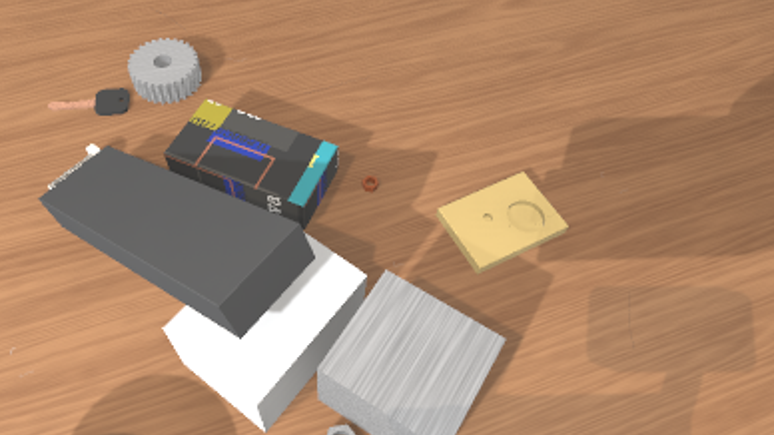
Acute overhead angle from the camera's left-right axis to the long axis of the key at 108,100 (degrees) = 9
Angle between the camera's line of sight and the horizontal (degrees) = 57
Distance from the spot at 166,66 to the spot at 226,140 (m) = 0.09
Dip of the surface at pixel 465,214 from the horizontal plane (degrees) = 0
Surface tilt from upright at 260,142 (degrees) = 90
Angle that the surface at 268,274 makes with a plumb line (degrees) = 23
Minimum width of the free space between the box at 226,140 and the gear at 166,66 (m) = 0.03
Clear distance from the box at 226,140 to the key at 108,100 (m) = 0.06
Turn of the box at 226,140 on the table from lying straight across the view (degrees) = 21
